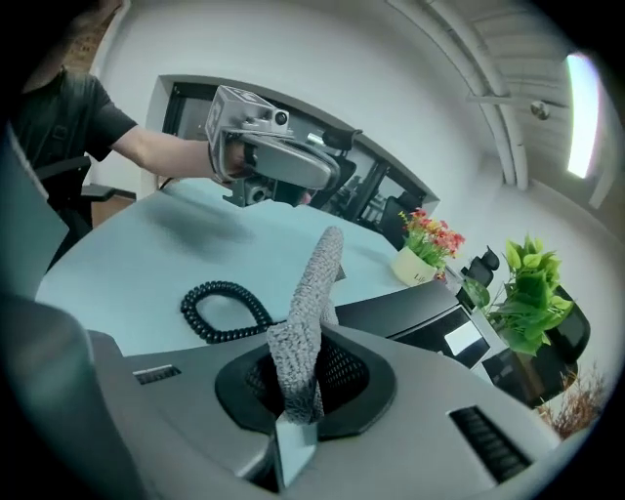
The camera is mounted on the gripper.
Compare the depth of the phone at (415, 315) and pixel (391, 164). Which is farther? Pixel (391, 164).
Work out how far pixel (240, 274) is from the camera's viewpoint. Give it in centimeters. 18.2 centimeters.
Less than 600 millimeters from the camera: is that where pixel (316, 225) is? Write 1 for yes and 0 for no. 1
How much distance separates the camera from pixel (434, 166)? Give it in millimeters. 1522 millimeters.
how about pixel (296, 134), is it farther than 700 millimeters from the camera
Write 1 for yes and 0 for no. 1
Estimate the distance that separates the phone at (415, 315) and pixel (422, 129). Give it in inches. 88.2 inches.
